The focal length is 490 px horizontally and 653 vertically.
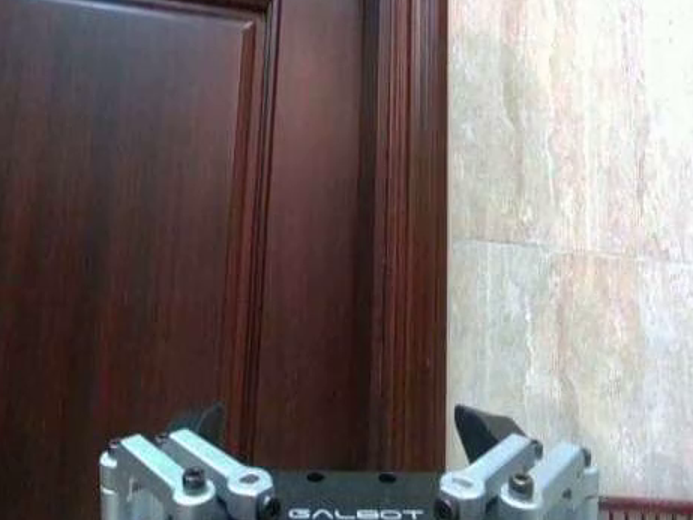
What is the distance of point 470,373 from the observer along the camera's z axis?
517 millimetres

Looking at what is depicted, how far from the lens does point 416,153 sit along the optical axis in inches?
20.74

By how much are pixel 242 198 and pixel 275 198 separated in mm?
40

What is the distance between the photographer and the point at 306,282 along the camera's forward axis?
0.59m

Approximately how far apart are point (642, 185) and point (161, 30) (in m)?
0.59

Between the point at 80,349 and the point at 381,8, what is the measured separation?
0.45 metres

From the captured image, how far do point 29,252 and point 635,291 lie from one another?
2.218ft

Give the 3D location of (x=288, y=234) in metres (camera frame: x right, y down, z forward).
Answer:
(-0.071, -0.023, 0.594)

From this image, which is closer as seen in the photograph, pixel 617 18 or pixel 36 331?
pixel 36 331

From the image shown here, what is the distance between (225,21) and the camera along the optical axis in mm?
618

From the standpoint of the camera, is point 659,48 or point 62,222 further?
point 659,48

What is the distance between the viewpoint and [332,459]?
562mm

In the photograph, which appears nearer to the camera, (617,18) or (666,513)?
(666,513)

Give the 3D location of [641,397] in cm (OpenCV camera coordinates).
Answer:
(31.2, 11.0, 54.3)

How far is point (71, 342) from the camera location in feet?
1.74

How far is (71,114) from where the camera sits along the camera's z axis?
56.3 cm

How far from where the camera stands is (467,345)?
0.52m

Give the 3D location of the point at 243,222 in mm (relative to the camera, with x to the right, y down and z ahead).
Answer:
(-124, -33, 585)

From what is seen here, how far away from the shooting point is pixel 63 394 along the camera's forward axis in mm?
522

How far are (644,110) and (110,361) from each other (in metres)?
0.65

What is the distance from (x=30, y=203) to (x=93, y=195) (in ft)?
0.23
